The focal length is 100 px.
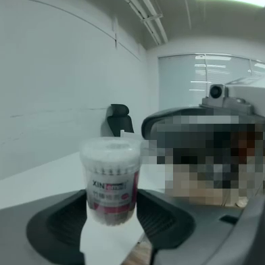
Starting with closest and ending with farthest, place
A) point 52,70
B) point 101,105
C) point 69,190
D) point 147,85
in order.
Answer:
point 69,190
point 52,70
point 101,105
point 147,85

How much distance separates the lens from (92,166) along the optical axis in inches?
2.84

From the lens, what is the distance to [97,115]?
110.6cm

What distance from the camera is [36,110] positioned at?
21.16 inches

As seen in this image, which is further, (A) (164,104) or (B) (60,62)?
(A) (164,104)

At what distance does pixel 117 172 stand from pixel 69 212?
0.05m

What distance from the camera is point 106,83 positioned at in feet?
3.89

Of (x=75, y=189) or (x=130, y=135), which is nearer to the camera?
(x=75, y=189)

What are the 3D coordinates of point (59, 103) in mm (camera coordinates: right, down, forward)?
(-592, -257, 694)

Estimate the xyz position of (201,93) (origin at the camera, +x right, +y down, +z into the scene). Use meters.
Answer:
(1.559, -0.876, 2.105)

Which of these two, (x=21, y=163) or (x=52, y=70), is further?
(x=52, y=70)

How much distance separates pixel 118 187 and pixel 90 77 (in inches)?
45.90

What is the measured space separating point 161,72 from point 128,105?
58.03 inches

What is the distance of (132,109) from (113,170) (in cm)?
184.0

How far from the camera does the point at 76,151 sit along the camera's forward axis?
879mm

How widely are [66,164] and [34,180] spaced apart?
0.637 feet

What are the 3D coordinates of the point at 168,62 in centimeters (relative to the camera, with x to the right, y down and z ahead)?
(90.9, -168.0, 225.7)

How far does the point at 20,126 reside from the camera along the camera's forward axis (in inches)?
17.30

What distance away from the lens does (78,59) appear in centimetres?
80.0

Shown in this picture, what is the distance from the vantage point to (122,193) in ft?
0.25

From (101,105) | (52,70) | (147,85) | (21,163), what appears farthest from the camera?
(147,85)

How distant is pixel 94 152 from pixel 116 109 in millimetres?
1228

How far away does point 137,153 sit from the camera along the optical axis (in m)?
0.09
